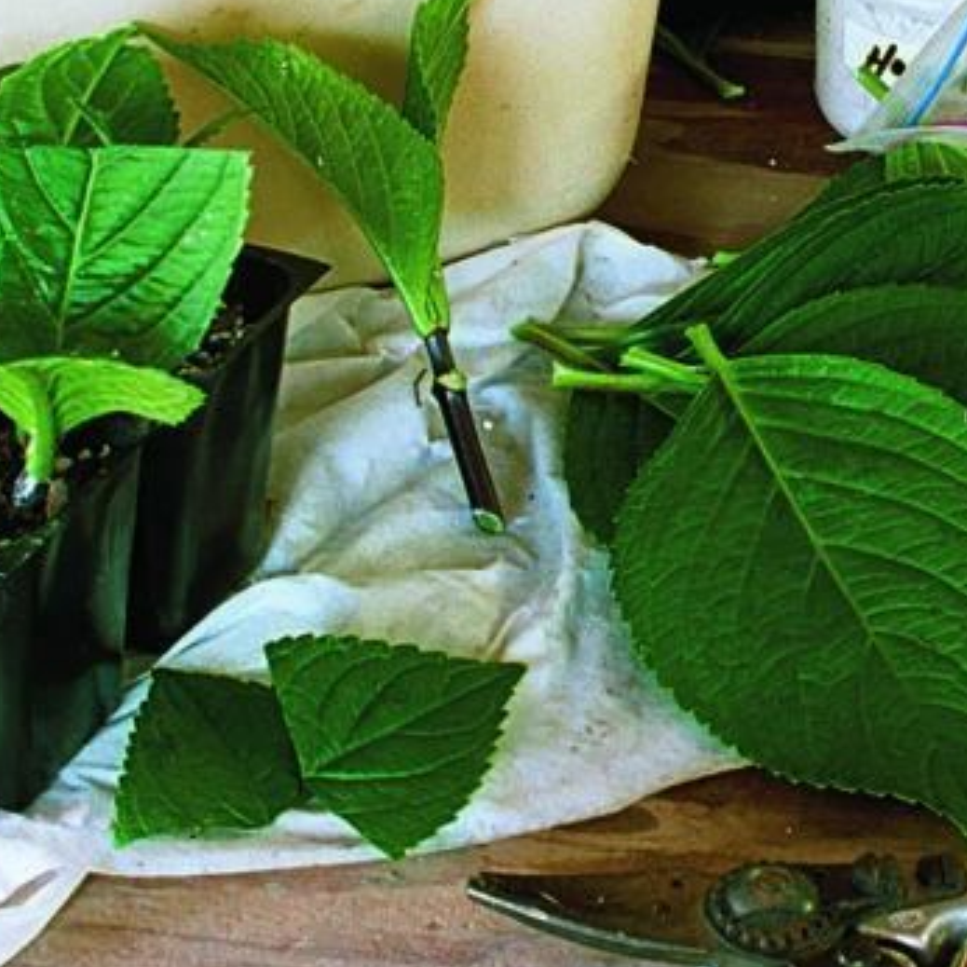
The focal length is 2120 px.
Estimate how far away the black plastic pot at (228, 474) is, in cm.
54.1
